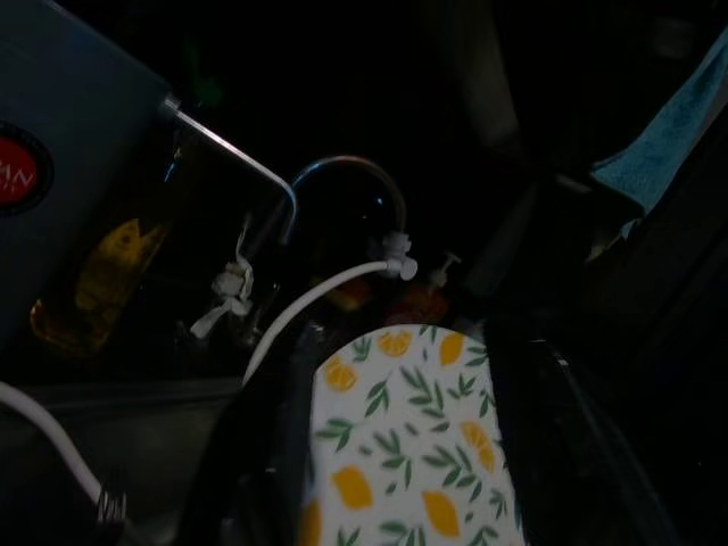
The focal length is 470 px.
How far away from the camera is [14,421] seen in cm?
32.9

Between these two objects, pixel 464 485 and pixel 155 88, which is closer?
pixel 464 485

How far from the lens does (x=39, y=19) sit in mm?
201

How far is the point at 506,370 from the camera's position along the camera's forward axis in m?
0.09

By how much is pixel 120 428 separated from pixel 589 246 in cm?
65.3

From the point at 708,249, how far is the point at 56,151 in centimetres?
98.4

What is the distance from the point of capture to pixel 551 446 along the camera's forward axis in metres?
0.07

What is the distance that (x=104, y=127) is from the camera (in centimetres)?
24.1

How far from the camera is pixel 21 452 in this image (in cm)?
33.1

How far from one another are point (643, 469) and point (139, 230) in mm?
396

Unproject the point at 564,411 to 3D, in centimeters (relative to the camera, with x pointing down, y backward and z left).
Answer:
(2.2, -7.1, -3.0)

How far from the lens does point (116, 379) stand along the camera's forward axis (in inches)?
16.87

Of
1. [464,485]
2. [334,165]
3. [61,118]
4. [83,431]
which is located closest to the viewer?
[464,485]

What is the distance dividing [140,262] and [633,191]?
1.516ft

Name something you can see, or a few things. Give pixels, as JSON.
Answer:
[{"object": "printed plate", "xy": [398, 445]}]

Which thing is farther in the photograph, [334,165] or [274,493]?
[334,165]

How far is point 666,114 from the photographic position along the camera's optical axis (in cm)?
43.0

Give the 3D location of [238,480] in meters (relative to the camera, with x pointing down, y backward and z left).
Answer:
(0.029, -0.064, 0.019)
